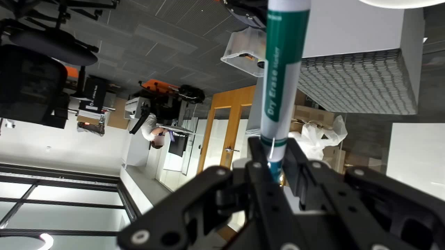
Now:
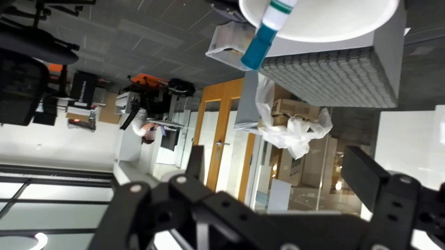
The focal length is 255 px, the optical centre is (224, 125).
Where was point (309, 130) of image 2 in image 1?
[323, 136]
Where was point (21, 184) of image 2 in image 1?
[30, 185]
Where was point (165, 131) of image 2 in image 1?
[174, 137]
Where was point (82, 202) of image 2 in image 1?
[88, 205]
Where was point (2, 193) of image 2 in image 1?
[11, 194]
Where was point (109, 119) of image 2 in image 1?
[118, 124]
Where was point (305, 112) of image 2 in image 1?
[320, 119]
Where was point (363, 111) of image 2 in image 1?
[374, 122]
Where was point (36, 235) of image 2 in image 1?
[41, 236]
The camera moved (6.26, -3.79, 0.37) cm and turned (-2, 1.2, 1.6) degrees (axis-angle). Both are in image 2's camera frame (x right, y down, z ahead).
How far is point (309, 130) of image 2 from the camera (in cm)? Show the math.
In image 1: (323, 136)
Lens distortion: small
Without the rotation = (323, 136) rotated by (2, -1.2, -1.6) degrees = (317, 124)
Parallax in x = 317 - 309 = 8 px, too small to triangulate
Estimated depth: about 206.2 cm
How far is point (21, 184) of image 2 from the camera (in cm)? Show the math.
In image 1: (30, 185)
Lens distortion: small
Without the rotation = (30, 185) rotated by (2, -1.2, -1.6) degrees = (25, 182)
Parallax in x = 25 - 21 = 4 px, too small to triangulate
Estimated depth: about 666.9 cm
